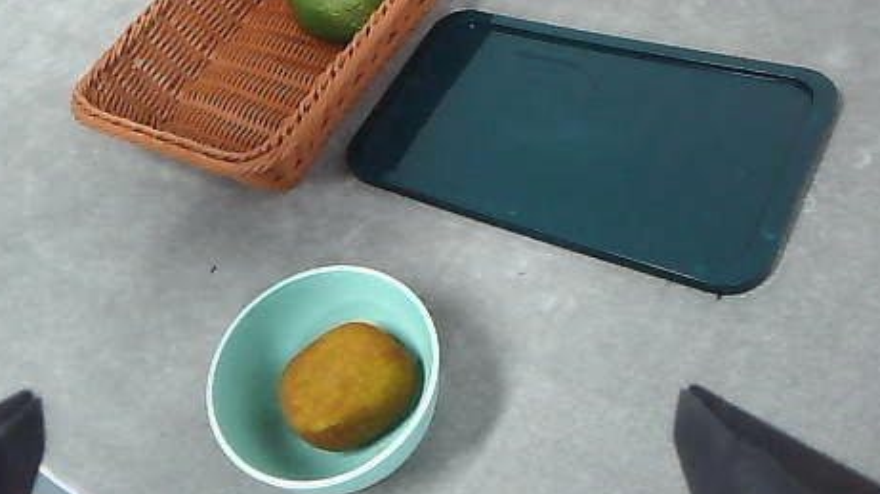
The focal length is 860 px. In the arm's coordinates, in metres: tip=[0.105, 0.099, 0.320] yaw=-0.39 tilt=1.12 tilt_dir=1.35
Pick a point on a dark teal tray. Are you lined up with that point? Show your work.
Dark teal tray: at (594, 144)
Spot straight below the gripper: below the picture
Offset right in the picture: about 0.056 m
Offset up in the picture: about 0.319 m
Picture right, in the arm's axes = (cos(yaw), sin(yaw)) = (cos(-0.39), sin(-0.39)) = (0.925, -0.380)
Picture up, in the arm's axes = (-sin(yaw), cos(yaw)) = (0.380, 0.925)
Move = offset right * picture right + offset up * picture up = 0.056 * (0.925, -0.380) + 0.319 * (0.380, 0.925) = (0.173, 0.274) m
Goal = tip + move = (0.105, 0.099) + (0.173, 0.274) = (0.278, 0.373) m
Length of the move = sqrt(0.173^2 + 0.274^2) = 0.324 m
Lined up (within 0.02 m)? 0.324 >= 0.02, so no
